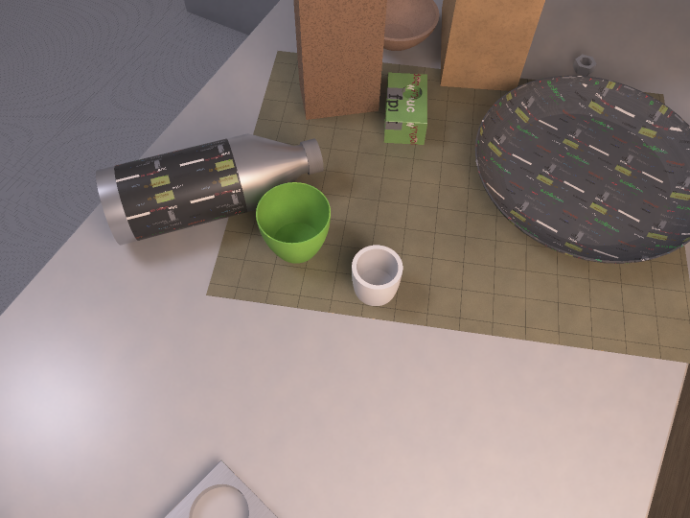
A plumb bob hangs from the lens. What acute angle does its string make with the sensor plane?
59°
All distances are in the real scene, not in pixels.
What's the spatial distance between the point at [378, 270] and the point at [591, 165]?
24cm
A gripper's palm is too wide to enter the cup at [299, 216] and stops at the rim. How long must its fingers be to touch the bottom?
5cm
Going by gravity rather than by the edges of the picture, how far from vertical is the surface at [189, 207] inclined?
22°
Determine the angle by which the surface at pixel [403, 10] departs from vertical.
39°
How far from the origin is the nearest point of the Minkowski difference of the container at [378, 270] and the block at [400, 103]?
14cm
